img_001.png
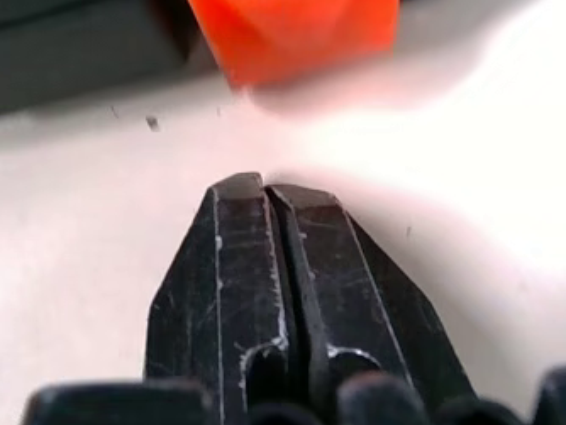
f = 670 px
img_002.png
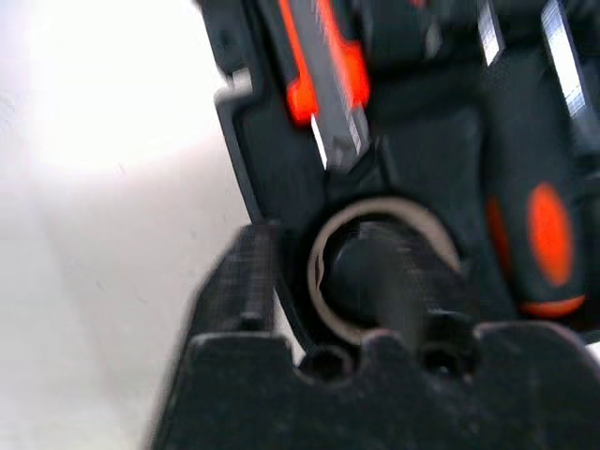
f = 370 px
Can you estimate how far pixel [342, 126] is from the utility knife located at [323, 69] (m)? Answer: 0.018 m.
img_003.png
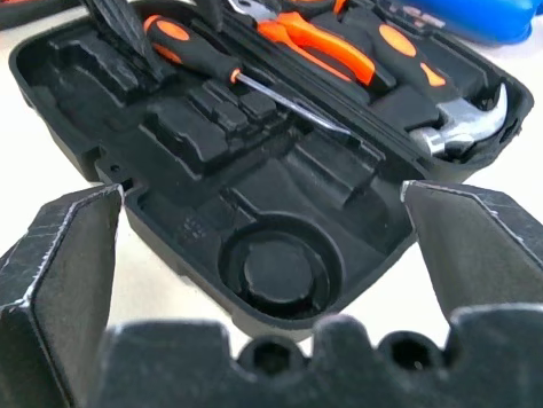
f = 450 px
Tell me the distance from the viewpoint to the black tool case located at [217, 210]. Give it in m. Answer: 0.225 m.
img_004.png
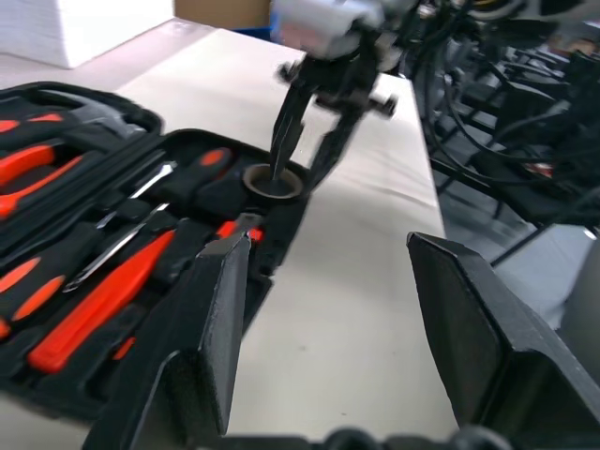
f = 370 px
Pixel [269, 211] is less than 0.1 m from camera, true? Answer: No.
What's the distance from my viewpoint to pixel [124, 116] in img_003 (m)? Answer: 0.254 m.
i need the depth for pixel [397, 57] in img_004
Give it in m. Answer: 0.236 m.
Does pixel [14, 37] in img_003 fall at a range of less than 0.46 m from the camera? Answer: Yes.
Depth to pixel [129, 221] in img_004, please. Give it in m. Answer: 0.232 m.
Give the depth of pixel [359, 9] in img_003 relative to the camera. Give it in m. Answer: 0.348 m.
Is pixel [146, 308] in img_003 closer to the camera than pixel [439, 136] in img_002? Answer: No.
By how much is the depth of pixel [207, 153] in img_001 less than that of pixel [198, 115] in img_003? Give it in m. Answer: 0.141 m.
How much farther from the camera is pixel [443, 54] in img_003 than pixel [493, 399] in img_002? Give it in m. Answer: 0.280 m.
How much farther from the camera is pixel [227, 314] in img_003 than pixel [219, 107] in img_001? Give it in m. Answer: 0.090 m.
